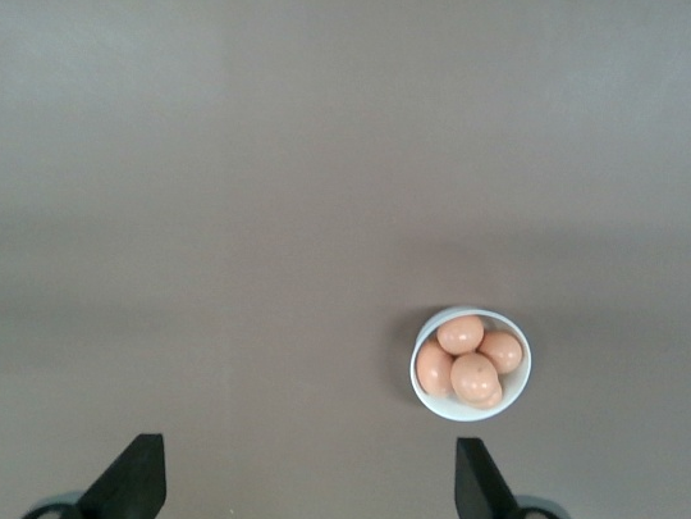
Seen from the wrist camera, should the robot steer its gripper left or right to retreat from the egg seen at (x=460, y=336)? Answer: left
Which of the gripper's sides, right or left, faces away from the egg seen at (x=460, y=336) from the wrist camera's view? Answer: left
